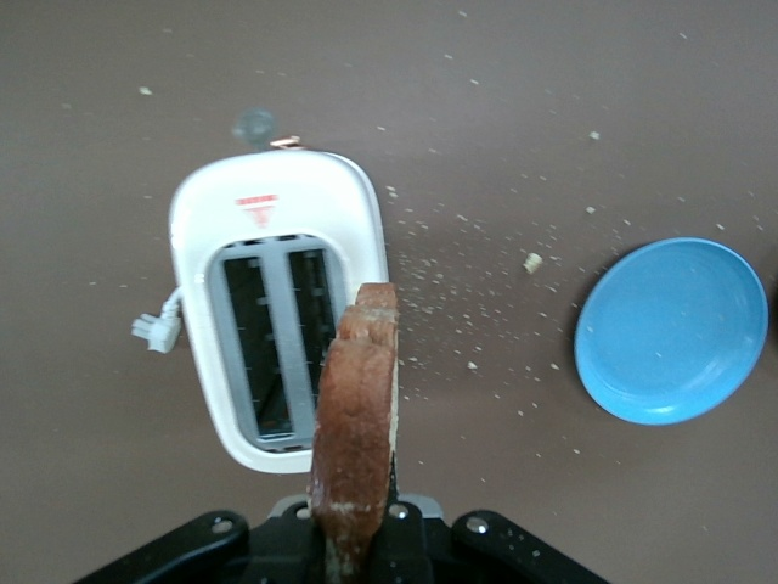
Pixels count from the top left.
1. To get the blue plate at (671,331) over to the bread slice, would it have to go right or left in the image?
Left
2. Is the gripper opening of 300 mm too narrow to fit around the blue plate at (671,331)?
No
3. From the camera's viewpoint, does the bread slice sit closer or farther than the blue plate at (671,331)?
Closer
